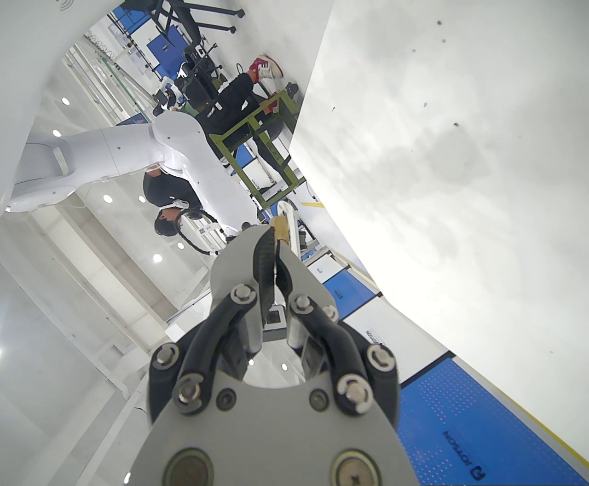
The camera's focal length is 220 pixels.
[request] distance camera pixel x=96, y=173
(in metres)
[reply] Roughly 0.415 meters
[request] Compute the depth of pixel x=477, y=217 in camera coordinates. (in metres)
[reply] Roughly 0.187 meters
[request] Tell me if pixel x=386, y=343 is beyond 1 meter from the camera. (yes/no)
[reply] Yes
[request] which of pixel x=390, y=278 and pixel x=440, y=70 does the camera see from farther away
[reply] Pixel x=390, y=278
[request] please estimate depth for pixel x=487, y=66
(in metres)
[reply] Roughly 0.108 meters
[request] What distance separates pixel x=135, y=216 from the camera (metres)?
[reply] Roughly 4.675 meters
[request] Work out how far pixel x=477, y=217 is from pixel x=390, y=278. (in metres)
[reply] Roughly 0.378 meters
